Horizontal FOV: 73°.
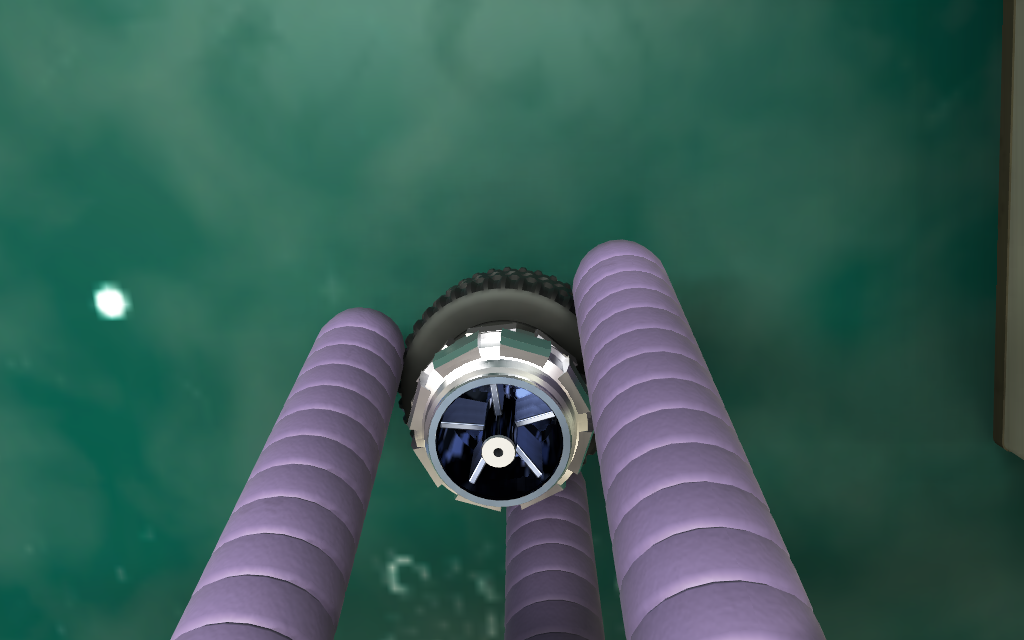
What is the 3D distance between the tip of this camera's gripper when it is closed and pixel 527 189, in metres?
0.045

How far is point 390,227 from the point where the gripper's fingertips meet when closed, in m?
0.050

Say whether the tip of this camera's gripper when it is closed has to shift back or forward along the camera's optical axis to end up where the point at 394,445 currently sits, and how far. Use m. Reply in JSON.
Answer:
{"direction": "forward", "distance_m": 0.040}

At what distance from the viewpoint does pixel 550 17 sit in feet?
0.505

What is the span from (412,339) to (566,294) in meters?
0.030

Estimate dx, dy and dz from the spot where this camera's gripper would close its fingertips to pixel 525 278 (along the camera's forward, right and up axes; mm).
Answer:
(-14, 3, 16)

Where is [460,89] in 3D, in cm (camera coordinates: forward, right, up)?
(15.9, -1.2, 5.3)

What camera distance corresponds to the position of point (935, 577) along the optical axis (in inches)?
6.94

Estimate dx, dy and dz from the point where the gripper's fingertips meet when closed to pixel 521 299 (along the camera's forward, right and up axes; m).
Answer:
(-0.018, 0.002, 0.012)

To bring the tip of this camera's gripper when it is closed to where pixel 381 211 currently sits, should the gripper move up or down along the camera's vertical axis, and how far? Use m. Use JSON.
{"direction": "up", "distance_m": 0.034}

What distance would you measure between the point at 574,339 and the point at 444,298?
2.5 centimetres

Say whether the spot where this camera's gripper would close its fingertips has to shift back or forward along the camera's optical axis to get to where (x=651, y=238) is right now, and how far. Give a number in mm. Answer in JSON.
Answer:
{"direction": "forward", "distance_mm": 22}

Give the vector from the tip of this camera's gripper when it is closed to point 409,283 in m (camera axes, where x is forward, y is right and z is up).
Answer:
(0.030, -0.025, 0.017)

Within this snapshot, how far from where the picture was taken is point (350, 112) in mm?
162

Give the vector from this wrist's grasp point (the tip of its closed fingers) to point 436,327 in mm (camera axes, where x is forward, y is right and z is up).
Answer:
(-16, -13, 7)

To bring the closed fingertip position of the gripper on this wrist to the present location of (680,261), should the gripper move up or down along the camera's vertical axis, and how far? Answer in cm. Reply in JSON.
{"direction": "up", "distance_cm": 2.2}

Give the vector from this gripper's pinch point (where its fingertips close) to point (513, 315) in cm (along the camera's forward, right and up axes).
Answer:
(-1.7, 0.1, 0.9)

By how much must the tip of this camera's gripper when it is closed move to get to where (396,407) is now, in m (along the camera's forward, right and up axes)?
(0.038, -0.029, -0.015)

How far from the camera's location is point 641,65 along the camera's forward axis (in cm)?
15.5

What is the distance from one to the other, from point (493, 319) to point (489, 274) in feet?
0.048
